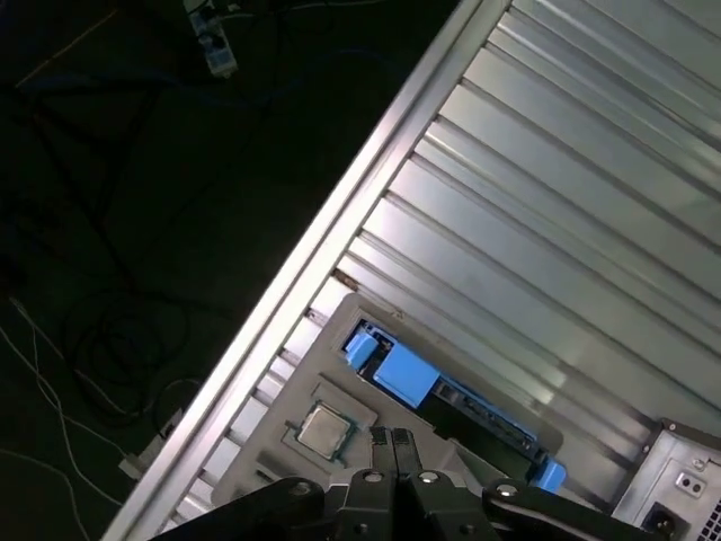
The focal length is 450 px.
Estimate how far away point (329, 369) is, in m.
0.362
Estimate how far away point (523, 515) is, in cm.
9.9
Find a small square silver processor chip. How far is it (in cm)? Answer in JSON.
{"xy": [323, 431], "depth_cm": 34.8}
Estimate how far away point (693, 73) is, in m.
0.389
